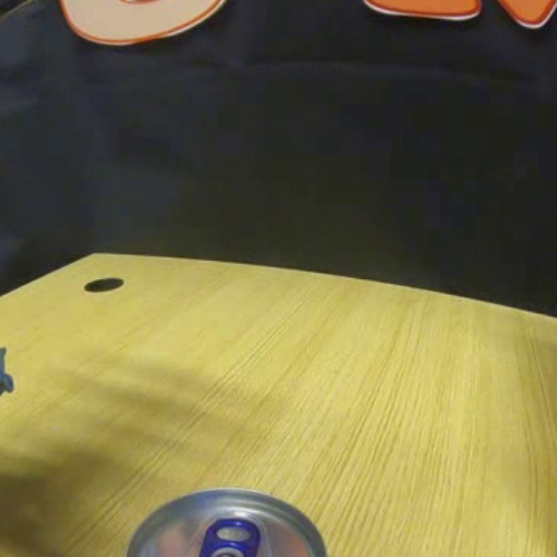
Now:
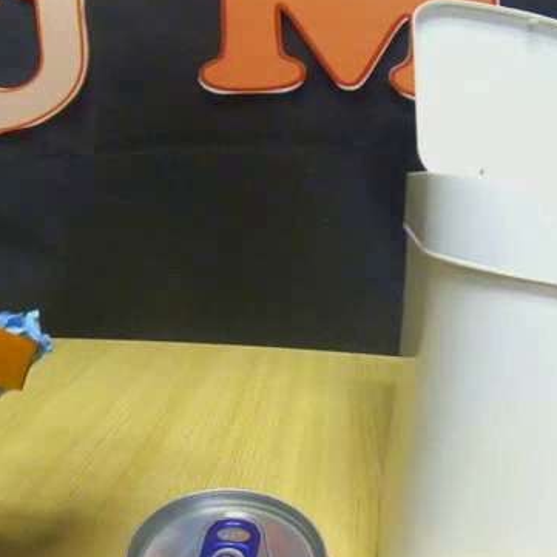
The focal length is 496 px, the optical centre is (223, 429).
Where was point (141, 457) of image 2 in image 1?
[272, 398]
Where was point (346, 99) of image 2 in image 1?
[527, 37]
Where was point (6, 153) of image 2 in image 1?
[142, 62]
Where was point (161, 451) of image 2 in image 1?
[297, 393]
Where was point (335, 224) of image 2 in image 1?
[511, 165]
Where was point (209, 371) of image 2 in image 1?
[358, 309]
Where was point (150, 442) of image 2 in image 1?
[292, 377]
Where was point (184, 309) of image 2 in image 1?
[333, 241]
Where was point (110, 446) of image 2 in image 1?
[244, 378]
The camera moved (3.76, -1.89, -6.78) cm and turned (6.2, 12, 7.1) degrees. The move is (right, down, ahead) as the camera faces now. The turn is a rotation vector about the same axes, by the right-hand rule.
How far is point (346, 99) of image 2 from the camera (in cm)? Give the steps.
In image 1: (527, 37)
Lens distortion: too large to triangulate
Depth by eye ≈ 38.7 cm
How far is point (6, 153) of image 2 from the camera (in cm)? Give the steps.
In image 1: (142, 62)
Lens distortion: too large to triangulate
Depth by eye ≈ 51.0 cm
